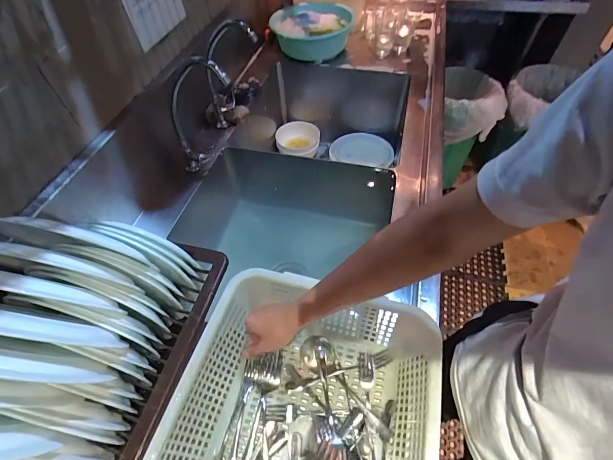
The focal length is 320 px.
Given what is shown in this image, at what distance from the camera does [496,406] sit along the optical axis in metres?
0.398

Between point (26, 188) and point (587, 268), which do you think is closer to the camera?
point (587, 268)

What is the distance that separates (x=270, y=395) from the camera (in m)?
0.542

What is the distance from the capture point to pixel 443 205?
13.44 inches

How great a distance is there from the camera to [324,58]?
1.210m

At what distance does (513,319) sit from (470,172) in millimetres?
1662

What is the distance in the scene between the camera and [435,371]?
44.4 cm

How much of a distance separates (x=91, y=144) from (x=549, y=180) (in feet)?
2.484

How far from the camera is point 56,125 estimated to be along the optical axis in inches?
23.25

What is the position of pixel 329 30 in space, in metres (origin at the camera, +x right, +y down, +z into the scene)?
(0.081, -0.719, 1.161)

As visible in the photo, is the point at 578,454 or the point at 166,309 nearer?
the point at 578,454

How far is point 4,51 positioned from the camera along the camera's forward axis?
0.489m

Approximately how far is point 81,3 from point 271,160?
51.3 cm

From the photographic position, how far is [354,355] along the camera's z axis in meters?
0.578

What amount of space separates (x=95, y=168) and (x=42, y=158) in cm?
17.6

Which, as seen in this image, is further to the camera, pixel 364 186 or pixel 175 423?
pixel 364 186

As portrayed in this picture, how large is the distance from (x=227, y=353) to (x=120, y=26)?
28.47 inches

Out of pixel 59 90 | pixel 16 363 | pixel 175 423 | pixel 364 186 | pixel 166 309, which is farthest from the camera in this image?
pixel 364 186

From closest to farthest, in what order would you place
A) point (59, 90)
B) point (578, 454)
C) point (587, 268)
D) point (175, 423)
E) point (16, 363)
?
point (587, 268)
point (578, 454)
point (16, 363)
point (175, 423)
point (59, 90)

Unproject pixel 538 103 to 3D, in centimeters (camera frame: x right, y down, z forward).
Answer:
(112.4, -61.4, 156.2)

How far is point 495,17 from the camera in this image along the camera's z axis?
198.4 centimetres

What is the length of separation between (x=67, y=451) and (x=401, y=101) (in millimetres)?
1382

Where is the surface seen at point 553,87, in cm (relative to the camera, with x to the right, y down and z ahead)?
(127.8, -73.5, 167.0)
